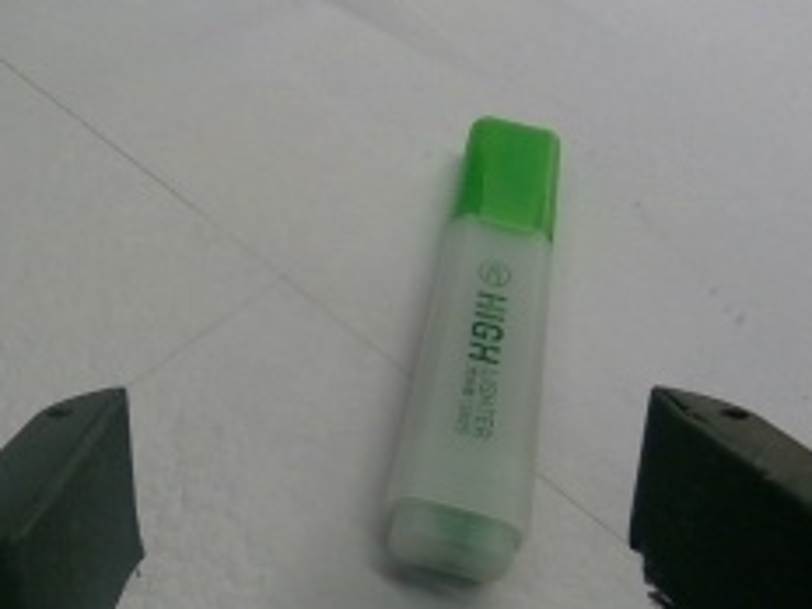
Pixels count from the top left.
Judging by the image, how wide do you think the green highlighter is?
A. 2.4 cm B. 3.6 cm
A
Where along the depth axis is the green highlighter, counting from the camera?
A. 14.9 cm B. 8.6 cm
A
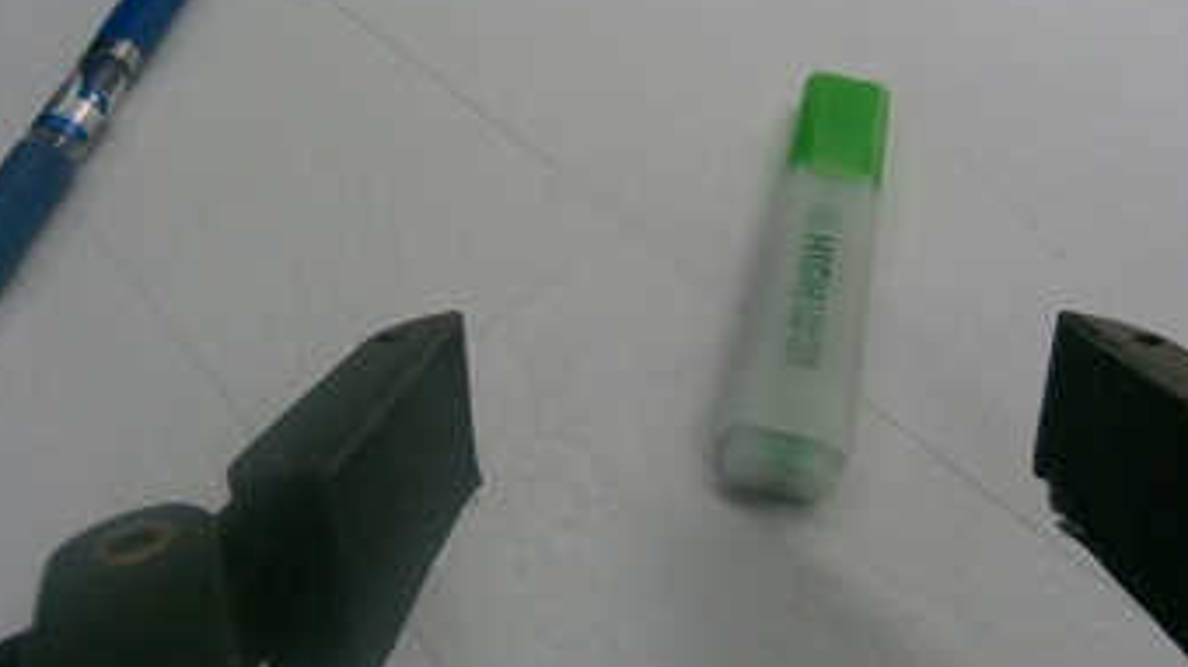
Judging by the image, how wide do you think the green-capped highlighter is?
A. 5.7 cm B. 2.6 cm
B
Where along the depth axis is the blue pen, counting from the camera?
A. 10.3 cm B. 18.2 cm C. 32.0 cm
B
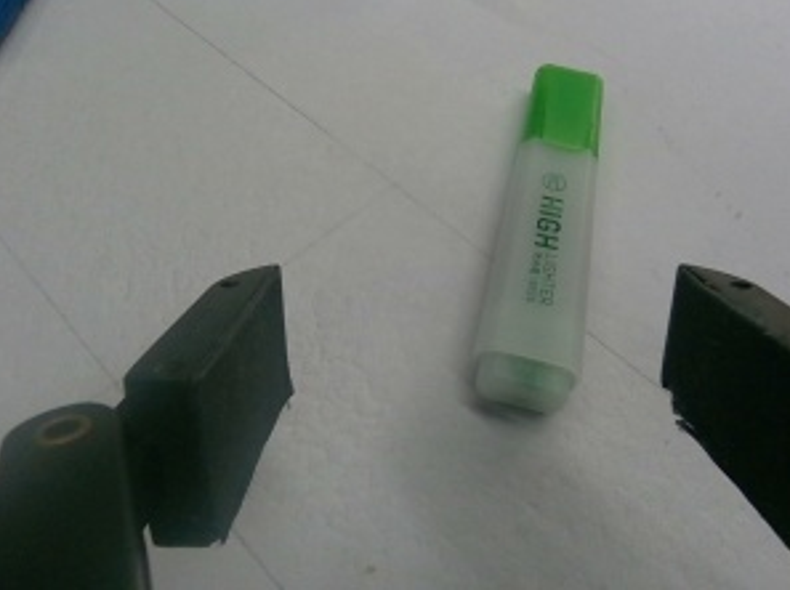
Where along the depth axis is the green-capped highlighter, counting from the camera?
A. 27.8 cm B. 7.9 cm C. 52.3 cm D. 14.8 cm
D
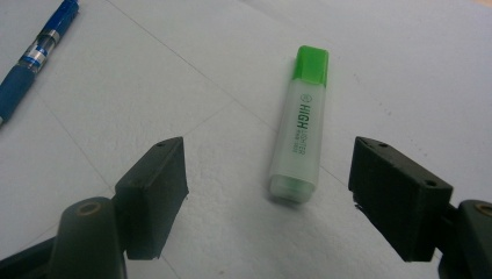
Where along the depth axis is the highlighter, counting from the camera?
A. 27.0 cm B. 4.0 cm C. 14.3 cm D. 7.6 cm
C
